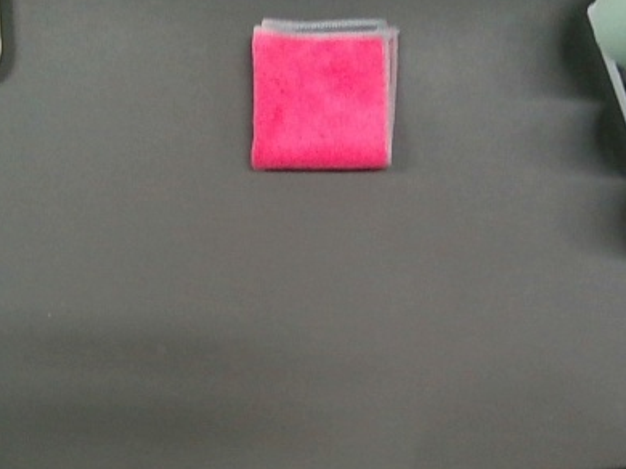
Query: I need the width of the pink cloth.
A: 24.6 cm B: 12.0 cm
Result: B
